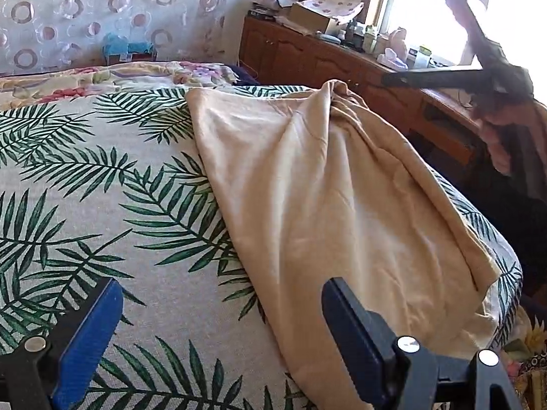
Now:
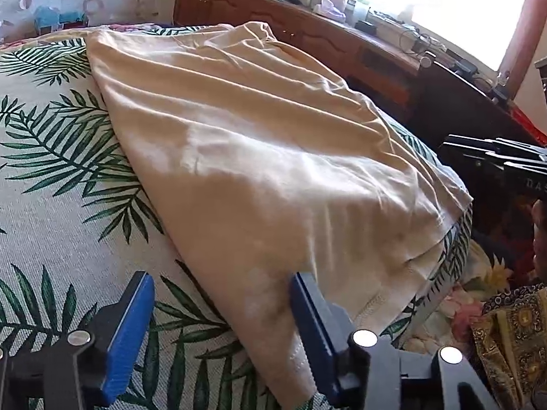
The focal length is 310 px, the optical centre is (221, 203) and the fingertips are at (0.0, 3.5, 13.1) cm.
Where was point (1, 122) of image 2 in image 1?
[115, 179]
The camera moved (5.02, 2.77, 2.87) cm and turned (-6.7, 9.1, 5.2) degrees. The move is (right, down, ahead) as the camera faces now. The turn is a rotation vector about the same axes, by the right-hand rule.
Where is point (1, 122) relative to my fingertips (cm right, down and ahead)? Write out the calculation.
Match in image 1: (115, 179)
Lens distortion: too large to triangulate
Estimated depth ≈ 19.8 cm
Right of the camera ≈ -17.9 cm
Down from the camera ≈ -6.6 cm
Offset = (right, down, depth) - fingertips = (-17.9, -6.6, 19.8) - (0.0, 3.5, 13.1) = (-17.9, -10.1, 6.7) cm
Between the fingers? no
